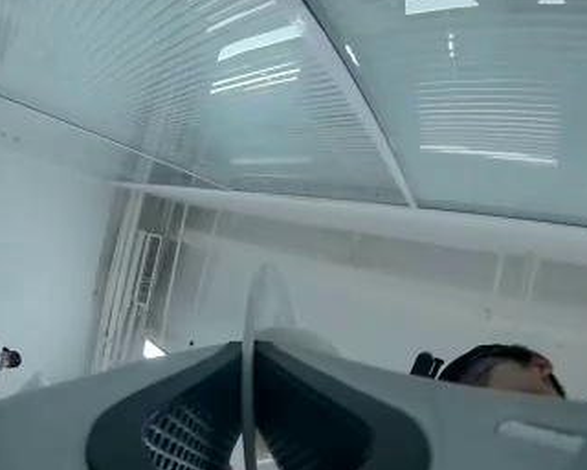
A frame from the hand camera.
Query: How big is the depth gap between the spot at (46,166) and the spot at (21,127)? In centimetres, please. Roughly is fine. Don't use digits.
Result: One hundred twenty-eight centimetres.
Query: Compared with the spot at (362,10), is the spot at (24,43) closer to the camera? Yes or no?
Result: No.
Query: So how far away from us is the spot at (211,83) in this picture? In centimetres, please. Roughly is fine. Don't use digits.
Result: Fifty-two centimetres.
Query: For the log: distance between the spot at (362,10) and the spot at (21,127)? In centimetres, please. Roughly is fine. Don't use digits.
Result: One hundred eighty centimetres.
Query: Depth reading at the spot at (314,248)? In centimetres, please. Roughly is fine. Don't use digits.
Result: Two hundred sixty-seven centimetres.
Query: What's the depth of the spot at (114,149) in this frame? In centimetres, please. Roughly is fine. Don't use digits.
Result: One hundred twenty-six centimetres.
